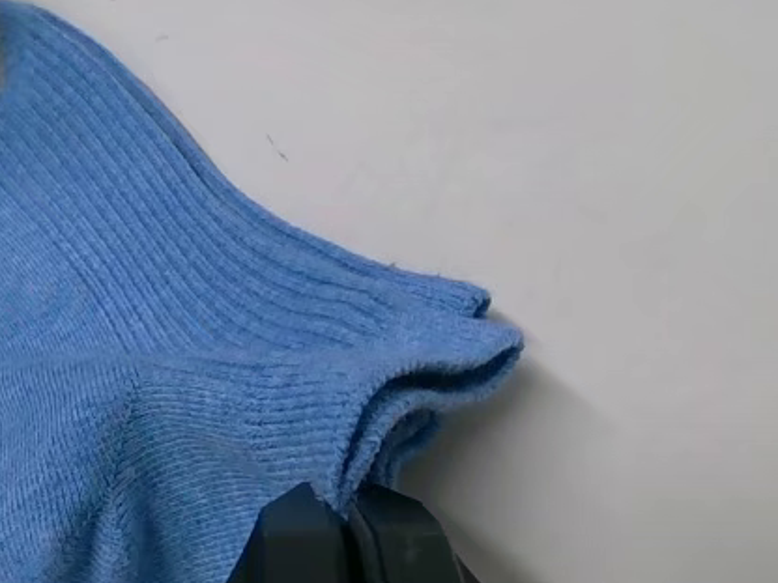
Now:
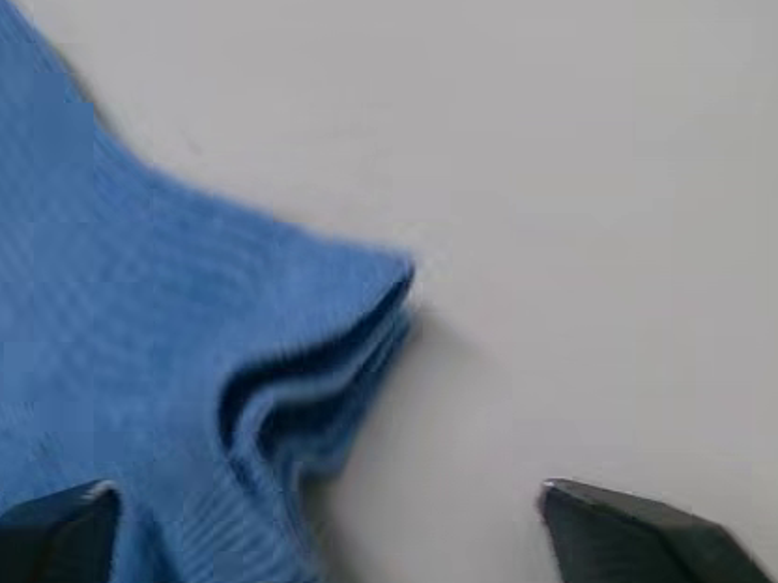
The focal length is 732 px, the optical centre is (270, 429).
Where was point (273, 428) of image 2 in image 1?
moved
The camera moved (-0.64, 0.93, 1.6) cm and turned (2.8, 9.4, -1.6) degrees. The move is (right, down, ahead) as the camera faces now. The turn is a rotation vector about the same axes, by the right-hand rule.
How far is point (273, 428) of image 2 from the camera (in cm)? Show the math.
Same point in image 1: it moved, so can't triangulate
Estimated depth ≈ 10.7 cm
